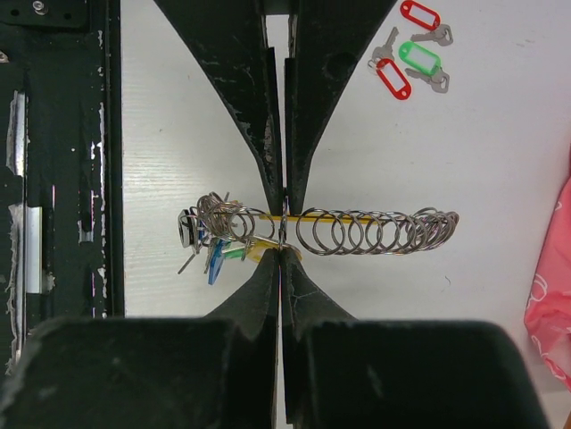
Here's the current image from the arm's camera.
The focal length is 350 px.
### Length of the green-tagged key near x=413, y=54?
I'd put the green-tagged key near x=413, y=54 at 0.050 m.

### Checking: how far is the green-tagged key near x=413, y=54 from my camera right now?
Approximately 0.374 m.

